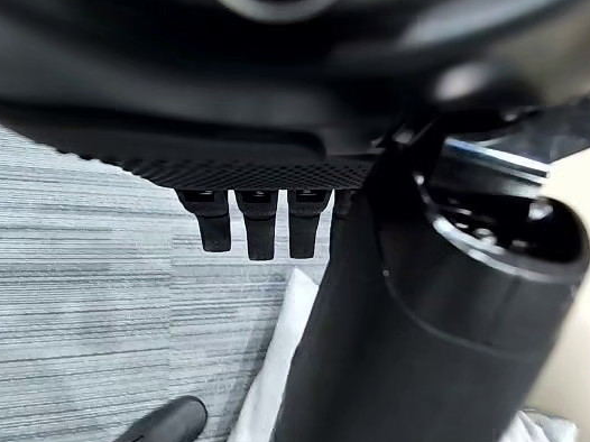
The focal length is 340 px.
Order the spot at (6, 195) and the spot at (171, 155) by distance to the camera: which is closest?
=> the spot at (171, 155)
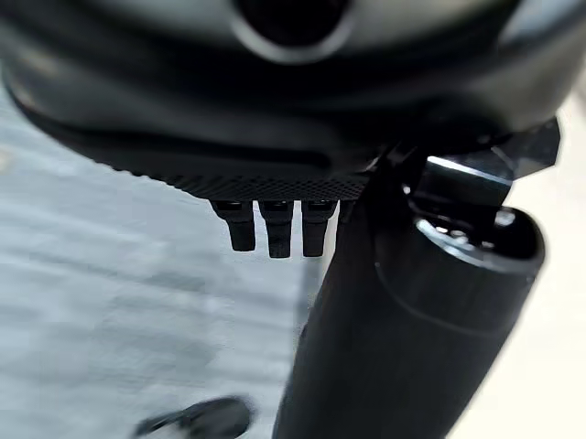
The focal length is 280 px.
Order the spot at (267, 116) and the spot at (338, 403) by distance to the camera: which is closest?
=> the spot at (267, 116)
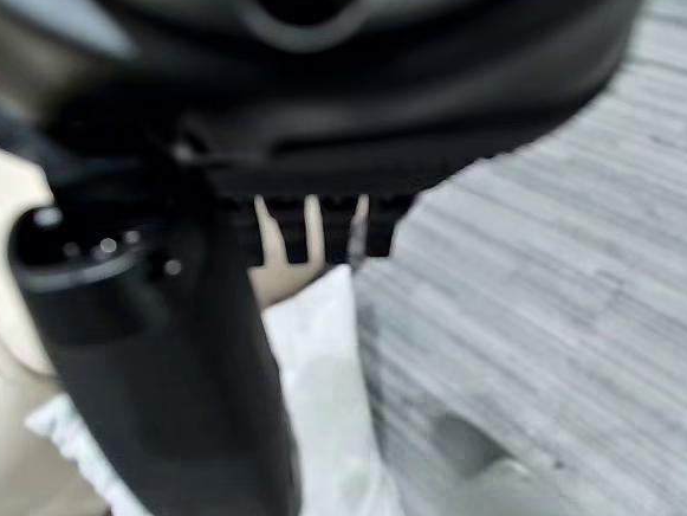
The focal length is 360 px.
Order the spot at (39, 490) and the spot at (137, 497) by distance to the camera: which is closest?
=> the spot at (137, 497)
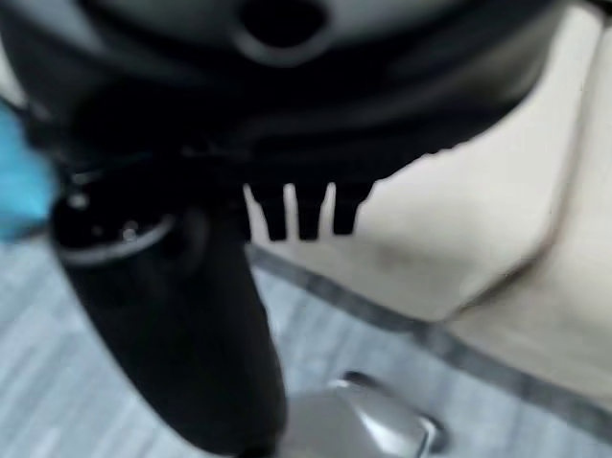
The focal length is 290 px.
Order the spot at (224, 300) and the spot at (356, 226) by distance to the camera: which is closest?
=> the spot at (224, 300)
